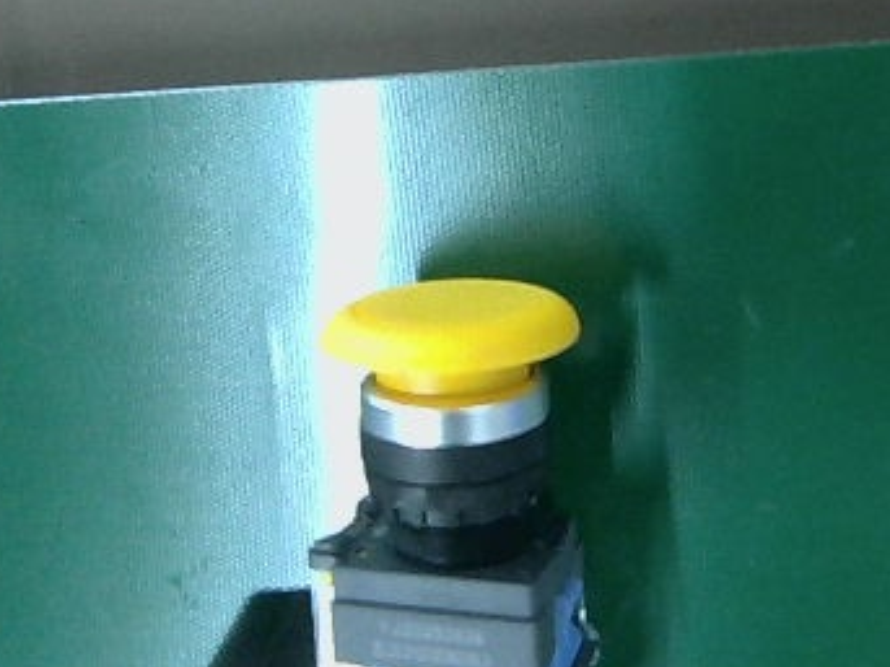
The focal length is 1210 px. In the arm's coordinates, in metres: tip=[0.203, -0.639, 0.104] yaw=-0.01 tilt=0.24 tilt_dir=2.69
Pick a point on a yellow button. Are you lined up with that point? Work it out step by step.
Yellow button: at (447, 504)
Going straight down, the gripper lands at: (714, 523)
Error right in the picture: about -0.037 m
Error up in the picture: about 0.010 m
Picture right, in the arm's axes = (cos(yaw), sin(yaw)) = (cos(-0.01), sin(-0.01)) = (1.000, -0.010)
Picture up, in the arm's axes = (-sin(yaw), cos(yaw)) = (0.010, 1.000)
Move = error right * picture right + error up * picture up = -0.037 * (1.000, -0.010) + 0.010 * (0.010, 1.000) = (-0.037, 0.010) m
Target = tip + move = (0.203, -0.639) + (-0.037, 0.010) = (0.166, -0.629) m
Length of the move = sqrt((-0.037)^2 + 0.010^2) = 0.038 m
Lined up (within 0.02 m)? 0.038 >= 0.02, so no
